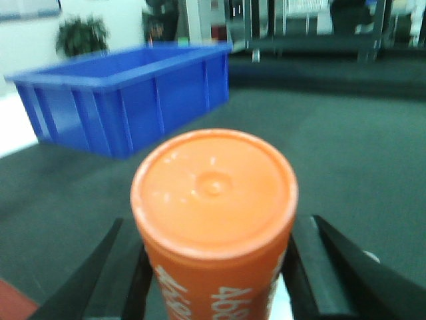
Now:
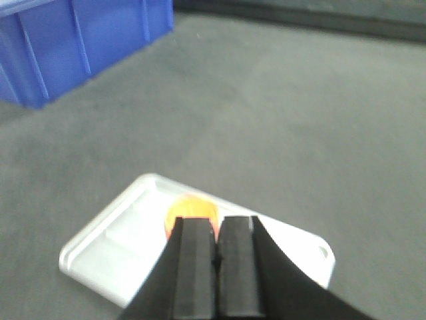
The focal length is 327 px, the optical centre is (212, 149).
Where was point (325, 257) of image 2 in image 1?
hidden
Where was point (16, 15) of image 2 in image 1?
[119, 90]
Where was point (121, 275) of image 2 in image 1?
hidden
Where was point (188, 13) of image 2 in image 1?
[239, 88]
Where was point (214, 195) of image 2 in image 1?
hidden
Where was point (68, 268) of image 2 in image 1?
hidden
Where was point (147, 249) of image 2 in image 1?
hidden
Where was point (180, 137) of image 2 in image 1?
hidden
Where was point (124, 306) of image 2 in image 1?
hidden
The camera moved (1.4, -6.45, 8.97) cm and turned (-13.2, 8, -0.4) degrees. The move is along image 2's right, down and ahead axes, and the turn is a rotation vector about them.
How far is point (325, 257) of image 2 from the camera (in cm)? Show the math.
Same point in image 1: hidden, so can't triangulate
Depth by eye ≈ 32.6 cm
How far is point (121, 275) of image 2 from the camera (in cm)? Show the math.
Same point in image 1: hidden, so can't triangulate
Depth by eye ≈ 31.1 cm
